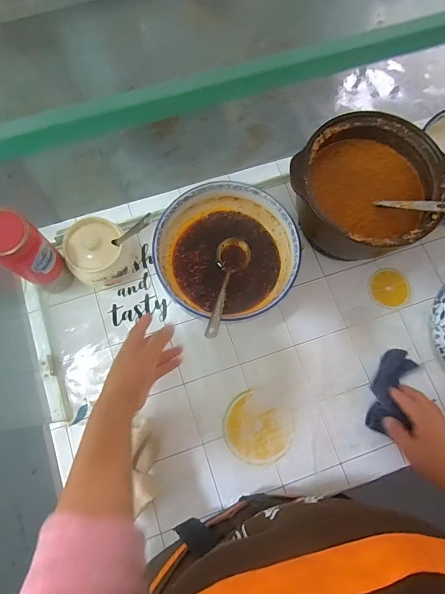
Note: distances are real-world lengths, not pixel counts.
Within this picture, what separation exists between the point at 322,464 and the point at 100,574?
383 mm

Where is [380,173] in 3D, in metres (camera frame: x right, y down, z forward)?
(0.263, -0.207, 0.629)

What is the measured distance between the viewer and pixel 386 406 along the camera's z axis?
571 millimetres

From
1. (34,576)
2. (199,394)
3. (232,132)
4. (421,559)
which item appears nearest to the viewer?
(421,559)

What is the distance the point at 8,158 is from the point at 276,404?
60.0cm

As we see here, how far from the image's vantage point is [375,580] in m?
0.239

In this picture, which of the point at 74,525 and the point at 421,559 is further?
the point at 74,525

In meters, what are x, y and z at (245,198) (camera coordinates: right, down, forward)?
(0.039, -0.165, 0.628)

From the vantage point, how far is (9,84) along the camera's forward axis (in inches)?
31.52

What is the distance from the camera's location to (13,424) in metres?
1.465

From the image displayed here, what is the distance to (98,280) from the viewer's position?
609mm

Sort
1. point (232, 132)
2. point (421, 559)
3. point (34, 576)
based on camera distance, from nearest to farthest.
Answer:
point (421, 559) < point (34, 576) < point (232, 132)

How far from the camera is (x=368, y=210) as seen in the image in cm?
61.5

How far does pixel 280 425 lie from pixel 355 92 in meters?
1.755

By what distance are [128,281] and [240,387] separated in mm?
269

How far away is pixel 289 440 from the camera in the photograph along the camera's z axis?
608mm

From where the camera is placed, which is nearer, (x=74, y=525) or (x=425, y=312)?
(x=74, y=525)

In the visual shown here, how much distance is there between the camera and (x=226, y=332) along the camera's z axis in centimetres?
64.5

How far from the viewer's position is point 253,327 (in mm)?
649

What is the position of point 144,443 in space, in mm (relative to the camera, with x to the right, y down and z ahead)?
(-123, 230, 594)

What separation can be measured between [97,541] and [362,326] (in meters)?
0.505

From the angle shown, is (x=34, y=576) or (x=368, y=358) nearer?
(x=34, y=576)

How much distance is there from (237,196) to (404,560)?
525 millimetres
